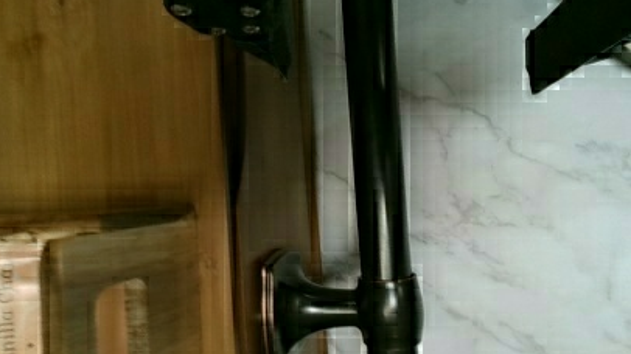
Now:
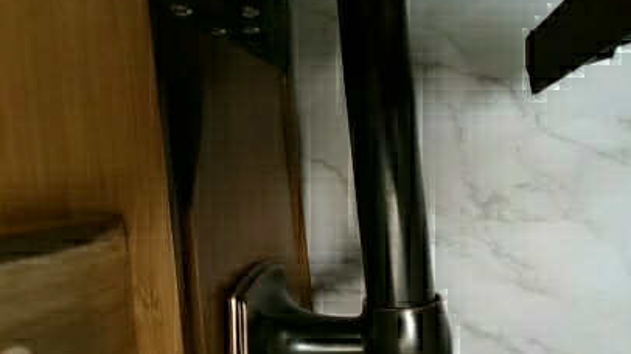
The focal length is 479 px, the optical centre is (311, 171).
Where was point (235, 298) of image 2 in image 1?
[265, 269]
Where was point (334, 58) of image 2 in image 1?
[344, 85]
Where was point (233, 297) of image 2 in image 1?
[264, 267]
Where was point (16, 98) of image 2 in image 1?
[121, 123]
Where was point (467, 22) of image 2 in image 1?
[453, 64]
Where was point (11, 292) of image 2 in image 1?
[137, 245]
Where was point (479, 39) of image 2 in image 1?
[462, 77]
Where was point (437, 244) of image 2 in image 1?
[425, 241]
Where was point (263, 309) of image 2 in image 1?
[285, 280]
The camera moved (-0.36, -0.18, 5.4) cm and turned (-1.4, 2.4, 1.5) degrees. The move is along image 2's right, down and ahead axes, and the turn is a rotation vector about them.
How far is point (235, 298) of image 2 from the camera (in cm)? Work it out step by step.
Same point in image 1: (265, 269)
Lens distortion: small
Without the rotation = (265, 269) rotated by (1.4, -2.4, -1.5) degrees = (247, 259)
Parallax in y = 259 − 298 = -39 px
Pixels from centre = 259 − 171 = 88 px
Depth = (focal length × move down − pixels from centre × move ahead) ÷ parallax = (479 × (-0.18) − 88 × 5.4) ÷ (-39) = (-86.22 − 475.2) ÷ (-39) = -561.42 ÷ (-39) = 14.4 cm
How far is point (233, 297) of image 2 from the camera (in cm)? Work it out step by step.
Same point in image 1: (264, 267)
Lens distortion: small
Without the rotation = (264, 267) rotated by (1.4, -2.4, -1.5) degrees = (246, 257)
Parallax in y = 257 − 297 = -40 px
Pixels from centre = 257 − 171 = 86 px
Depth = (focal length × move down − pixels from centre × move ahead) ÷ parallax = (479 × (-0.18) − 86 × 5.4) ÷ (-40) = (-86.22 − 464.4) ÷ (-40) = -550.62 ÷ (-40) = 13.8 cm
